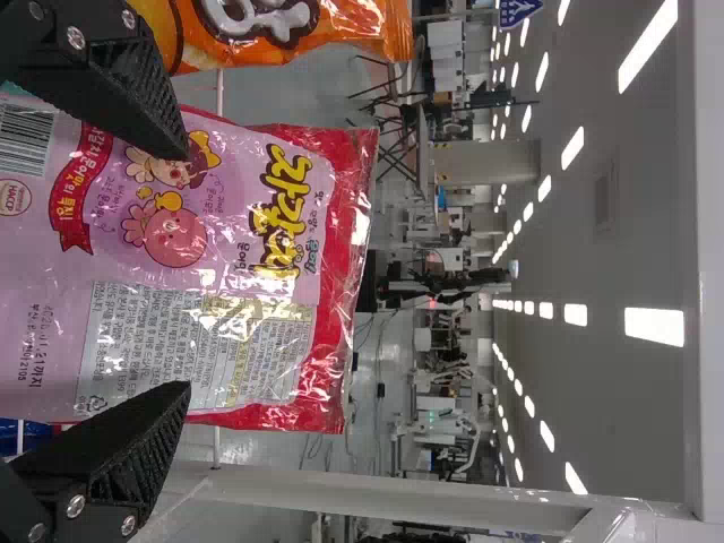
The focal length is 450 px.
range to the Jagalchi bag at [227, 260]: 8.2 in
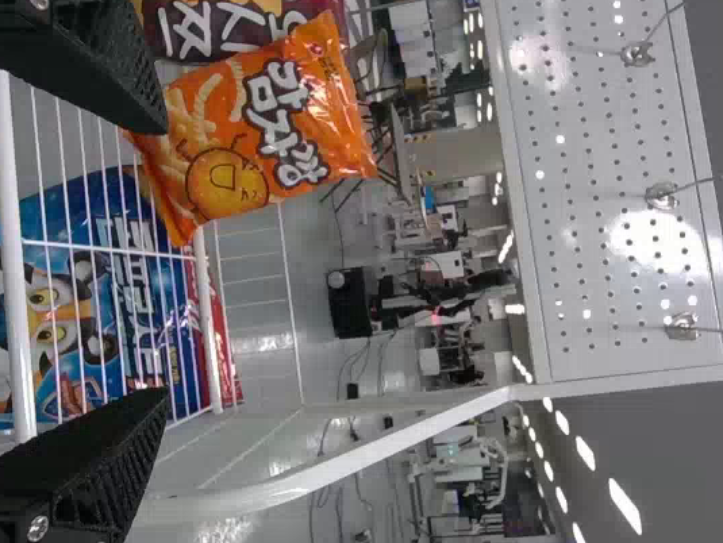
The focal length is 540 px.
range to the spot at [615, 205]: 19.9 in
